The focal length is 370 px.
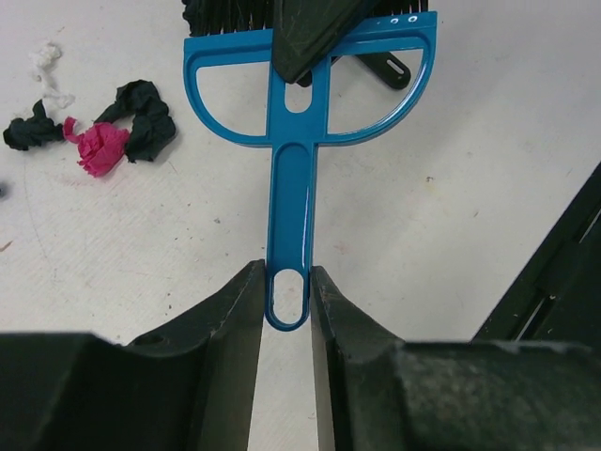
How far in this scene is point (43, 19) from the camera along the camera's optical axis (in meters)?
0.383

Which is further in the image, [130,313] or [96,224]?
[96,224]

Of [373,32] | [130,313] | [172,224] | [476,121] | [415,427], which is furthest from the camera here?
[476,121]

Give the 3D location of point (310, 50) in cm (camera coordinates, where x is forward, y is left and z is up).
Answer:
(14.1, -0.5, 6.9)

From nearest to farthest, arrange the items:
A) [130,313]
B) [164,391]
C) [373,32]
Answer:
1. [164,391]
2. [373,32]
3. [130,313]

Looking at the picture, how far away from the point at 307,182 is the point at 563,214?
0.920ft

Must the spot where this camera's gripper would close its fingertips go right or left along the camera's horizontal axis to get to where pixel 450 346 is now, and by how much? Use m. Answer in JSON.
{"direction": "right", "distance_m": 0.020}

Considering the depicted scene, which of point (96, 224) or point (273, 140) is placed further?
point (96, 224)

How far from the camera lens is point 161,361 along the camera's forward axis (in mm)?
43

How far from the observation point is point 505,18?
0.373 m

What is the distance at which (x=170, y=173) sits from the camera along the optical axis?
0.333 metres

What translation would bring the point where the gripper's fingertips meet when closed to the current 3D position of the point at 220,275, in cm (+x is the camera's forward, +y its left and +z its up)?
(15.7, 6.0, -2.1)

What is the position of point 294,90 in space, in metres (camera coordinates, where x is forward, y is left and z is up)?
(0.353, 0.004, 0.133)

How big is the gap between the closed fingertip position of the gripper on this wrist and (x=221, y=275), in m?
0.169

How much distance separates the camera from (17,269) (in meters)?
0.311

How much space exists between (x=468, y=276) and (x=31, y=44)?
478mm

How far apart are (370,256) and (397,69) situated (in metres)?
0.177

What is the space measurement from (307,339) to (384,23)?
22.5cm

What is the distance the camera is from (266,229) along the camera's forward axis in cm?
31.7

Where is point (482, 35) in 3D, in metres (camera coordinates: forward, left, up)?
(0.368, -0.185, 0.196)

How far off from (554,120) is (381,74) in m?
0.167

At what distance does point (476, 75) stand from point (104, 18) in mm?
384

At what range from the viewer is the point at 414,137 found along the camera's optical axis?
0.338 m

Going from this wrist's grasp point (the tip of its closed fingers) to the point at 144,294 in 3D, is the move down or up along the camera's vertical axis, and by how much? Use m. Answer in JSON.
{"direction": "down", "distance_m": 0.036}

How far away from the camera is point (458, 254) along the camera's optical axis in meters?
0.308

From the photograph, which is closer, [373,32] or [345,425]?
[345,425]

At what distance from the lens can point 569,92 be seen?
0.349 m
